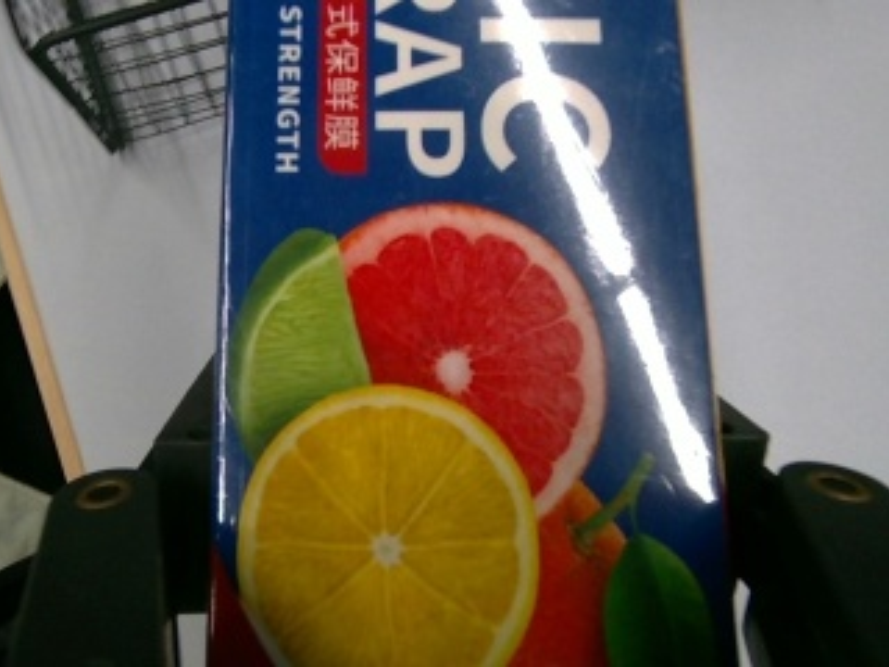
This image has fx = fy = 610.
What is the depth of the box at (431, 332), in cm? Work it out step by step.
Real span ~ 5.0 cm
Edge pixels: (220, 332), (704, 332)
Apparent span = 704 - 220 = 484 px
Distance = focal length * real span / apparent span = 610 * 5.0 / 484 = 6.3 cm
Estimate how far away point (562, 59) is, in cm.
6.6
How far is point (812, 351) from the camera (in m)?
0.269
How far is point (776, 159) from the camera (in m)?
0.281
